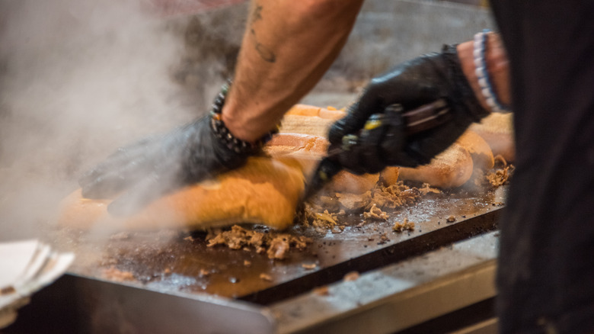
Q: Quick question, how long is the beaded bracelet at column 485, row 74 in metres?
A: It's about 0.073m long.
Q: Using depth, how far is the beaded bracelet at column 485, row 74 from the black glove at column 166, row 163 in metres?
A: 0.351m
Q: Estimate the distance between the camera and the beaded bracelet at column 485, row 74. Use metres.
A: I'd estimate 0.612m.
